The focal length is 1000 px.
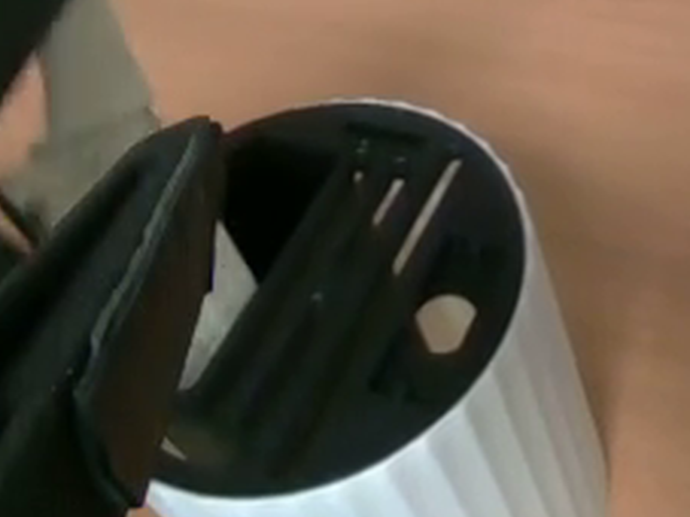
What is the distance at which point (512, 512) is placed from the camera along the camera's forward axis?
334 mm

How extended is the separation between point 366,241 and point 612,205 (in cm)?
24.3

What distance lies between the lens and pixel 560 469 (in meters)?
0.353

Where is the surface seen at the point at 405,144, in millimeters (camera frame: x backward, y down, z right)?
(-337, -39, 21)

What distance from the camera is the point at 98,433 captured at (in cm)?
9.0

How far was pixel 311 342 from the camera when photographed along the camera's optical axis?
0.977 ft

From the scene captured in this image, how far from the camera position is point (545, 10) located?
63.1cm

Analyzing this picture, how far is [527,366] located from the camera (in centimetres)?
31.0

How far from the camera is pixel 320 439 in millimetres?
292

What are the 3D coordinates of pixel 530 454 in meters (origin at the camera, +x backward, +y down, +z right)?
(-0.328, 0.065, 0.061)

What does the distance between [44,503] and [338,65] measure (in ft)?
1.949

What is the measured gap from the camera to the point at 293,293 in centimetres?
30.8

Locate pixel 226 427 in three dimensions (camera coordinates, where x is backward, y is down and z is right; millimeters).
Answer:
(-287, 46, -31)

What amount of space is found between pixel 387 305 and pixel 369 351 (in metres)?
0.018

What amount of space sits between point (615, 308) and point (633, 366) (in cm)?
3.4

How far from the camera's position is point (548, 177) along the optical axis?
54.4cm
